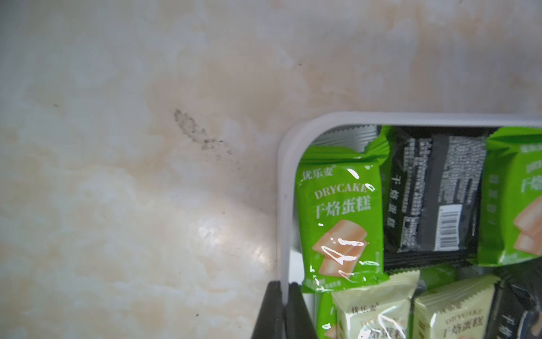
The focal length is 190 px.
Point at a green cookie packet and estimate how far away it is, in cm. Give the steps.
Position in the image: (337, 178)
Opposite edges: (340, 147), (351, 287)
Apparent span = √((351 - 340)² + (287 - 147)²) = 140 px
Real span ≈ 6.9 cm
Distance = focal length × real span / apparent span = 190 × 6.9 / 140 = 9.4 cm
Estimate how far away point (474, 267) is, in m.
0.124
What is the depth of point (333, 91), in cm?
11.9
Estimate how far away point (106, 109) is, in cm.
10.8
